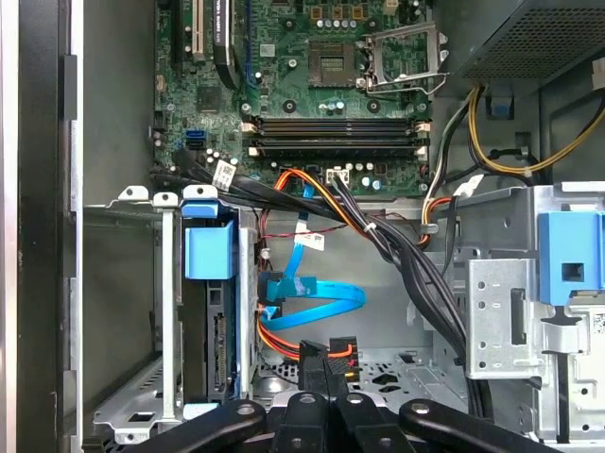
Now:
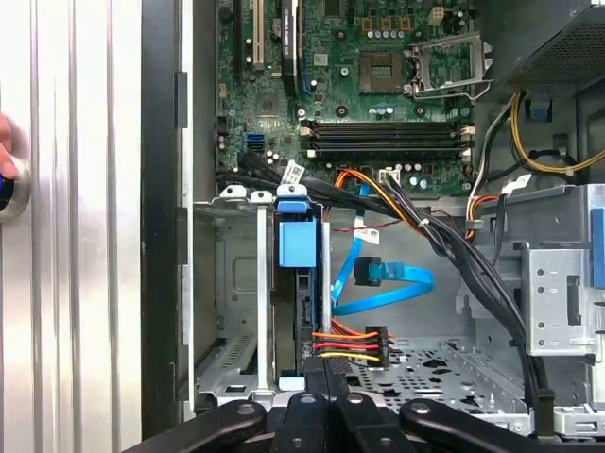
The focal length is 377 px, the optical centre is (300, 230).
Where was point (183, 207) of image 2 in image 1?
[72, 211]
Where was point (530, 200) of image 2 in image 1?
[479, 203]
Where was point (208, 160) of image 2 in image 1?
[143, 158]
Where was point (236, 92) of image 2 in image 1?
[176, 84]
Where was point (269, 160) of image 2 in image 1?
[210, 159]
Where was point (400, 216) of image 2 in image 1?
[345, 220]
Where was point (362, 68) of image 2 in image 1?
[312, 60]
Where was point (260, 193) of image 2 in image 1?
[164, 196]
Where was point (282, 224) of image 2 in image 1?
[188, 230]
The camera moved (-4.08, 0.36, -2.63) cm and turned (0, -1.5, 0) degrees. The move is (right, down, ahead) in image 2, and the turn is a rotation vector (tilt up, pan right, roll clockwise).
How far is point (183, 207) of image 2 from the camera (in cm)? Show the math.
Match in image 1: (72, 211)
Lens distortion: small
Corrected for the turn = (72, 211) rotated by (0, 1.5, 0) degrees = (85, 211)
Parallax in x = 85 - 183 = -98 px
Pixels from centre = 85 - 300 = -215 px
Depth = (focal length * move right - pixels from centre * move ahead) / parallax = (377 * (-4.08) - (-215) * (-2.63)) / (-98) = (-1538.16 - 565.45) / (-98) = -2103.61 / (-98) = 21.5 cm
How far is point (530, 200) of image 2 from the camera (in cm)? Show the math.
Match in image 1: (479, 203)
Lens distortion: small
Corrected for the turn = (479, 203) rotated by (0, 1.5, 0) degrees = (491, 203)
Parallax in x = 491 - 530 = -39 px
Pixels from centre = 491 - 300 = 191 px
Depth = (focal length * move right - pixels from centre * move ahead) / parallax = (377 * (-4.08) - 191 * (-2.63)) / (-39) = (-1538.16 - (-502.33)) / (-39) = -1035.83 / (-39) = 26.6 cm
